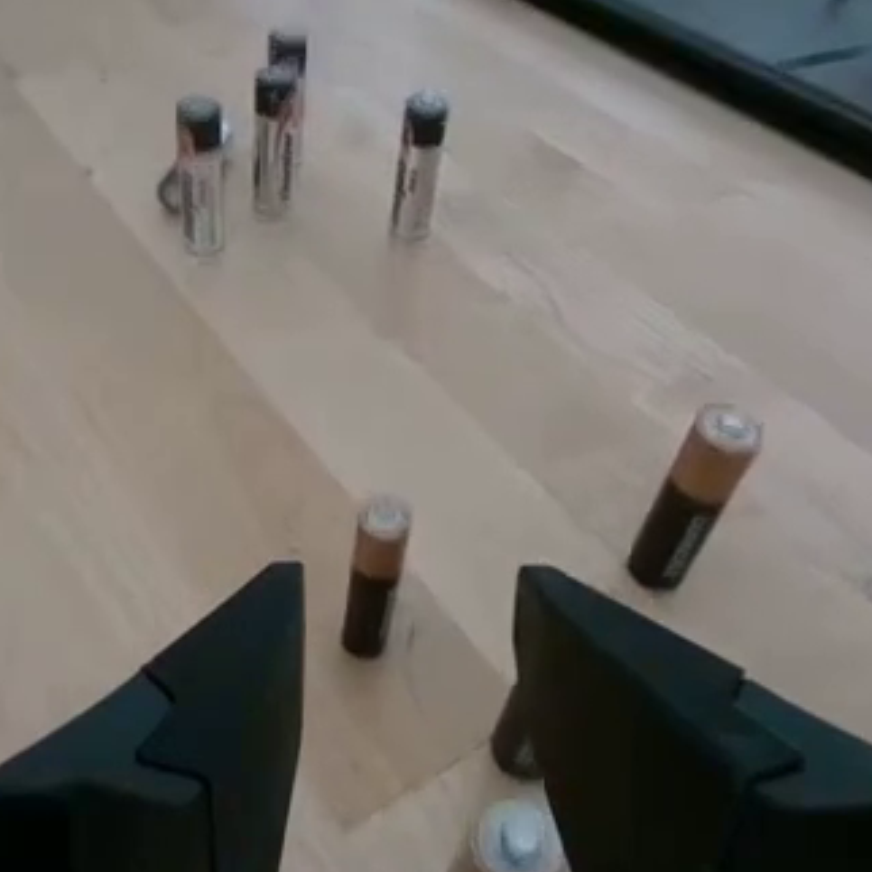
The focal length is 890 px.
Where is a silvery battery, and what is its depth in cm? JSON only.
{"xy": [426, 106], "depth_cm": 27.6}
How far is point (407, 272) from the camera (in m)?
0.291
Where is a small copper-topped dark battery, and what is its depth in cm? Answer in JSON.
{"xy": [721, 445], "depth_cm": 17.4}
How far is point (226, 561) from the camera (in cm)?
20.2
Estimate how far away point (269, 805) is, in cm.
8.0
